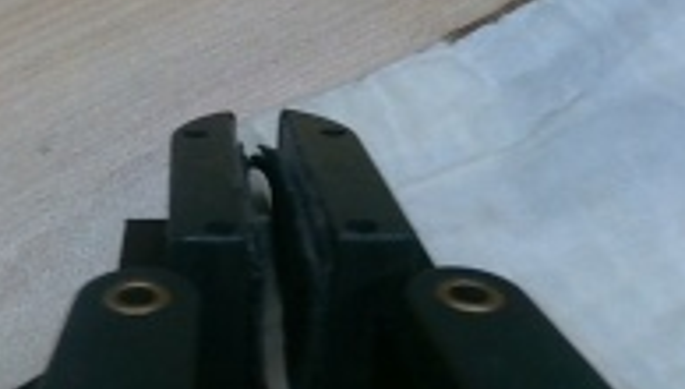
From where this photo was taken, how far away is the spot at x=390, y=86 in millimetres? 127 mm
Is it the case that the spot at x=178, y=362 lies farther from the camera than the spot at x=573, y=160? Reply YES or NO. NO
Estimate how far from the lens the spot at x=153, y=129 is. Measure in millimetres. 116 mm
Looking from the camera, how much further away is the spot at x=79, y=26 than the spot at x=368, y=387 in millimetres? 37 mm
